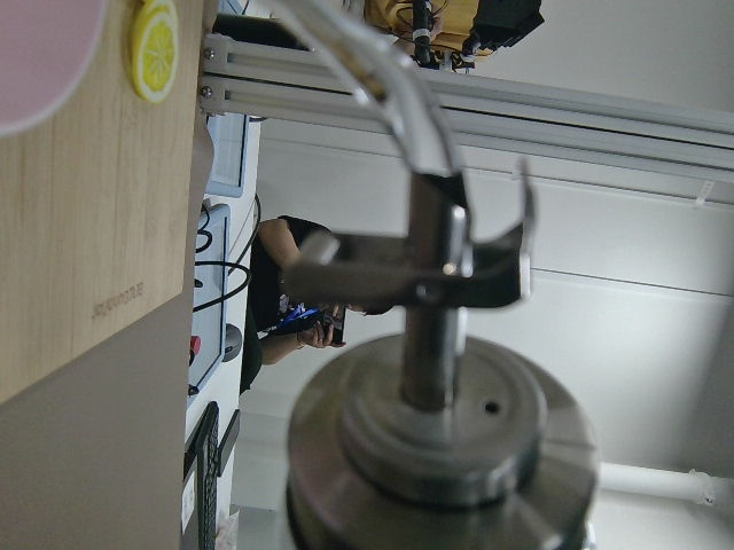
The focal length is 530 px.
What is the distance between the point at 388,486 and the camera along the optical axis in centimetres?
15.8

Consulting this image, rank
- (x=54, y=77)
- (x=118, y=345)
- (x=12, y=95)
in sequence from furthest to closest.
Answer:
(x=118, y=345), (x=54, y=77), (x=12, y=95)

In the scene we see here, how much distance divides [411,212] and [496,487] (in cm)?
8.6

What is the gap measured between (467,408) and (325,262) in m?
0.069

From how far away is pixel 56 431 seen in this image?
0.328m

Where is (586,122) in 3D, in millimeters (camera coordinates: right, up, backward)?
(195, 136, -475)

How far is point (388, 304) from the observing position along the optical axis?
0.562 feet

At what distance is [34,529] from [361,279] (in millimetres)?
290

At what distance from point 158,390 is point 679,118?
53.3cm

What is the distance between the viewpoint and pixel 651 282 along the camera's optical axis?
2.358 metres

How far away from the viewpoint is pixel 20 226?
245mm

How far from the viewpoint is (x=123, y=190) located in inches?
13.28

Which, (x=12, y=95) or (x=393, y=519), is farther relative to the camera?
(x=12, y=95)

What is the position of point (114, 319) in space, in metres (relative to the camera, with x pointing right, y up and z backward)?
(-0.168, -0.030, -0.349)

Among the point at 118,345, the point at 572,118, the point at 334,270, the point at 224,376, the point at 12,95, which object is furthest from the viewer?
the point at 224,376

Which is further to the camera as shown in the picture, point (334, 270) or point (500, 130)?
point (500, 130)

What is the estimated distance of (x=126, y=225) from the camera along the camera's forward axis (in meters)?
0.348

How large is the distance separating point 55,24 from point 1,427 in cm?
20.4

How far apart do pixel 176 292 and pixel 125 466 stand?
15.0 cm

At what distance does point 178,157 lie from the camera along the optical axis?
0.417m

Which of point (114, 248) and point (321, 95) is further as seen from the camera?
point (321, 95)

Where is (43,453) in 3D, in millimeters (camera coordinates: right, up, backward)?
(-195, -108, -317)

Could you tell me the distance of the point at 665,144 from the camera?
47.9cm
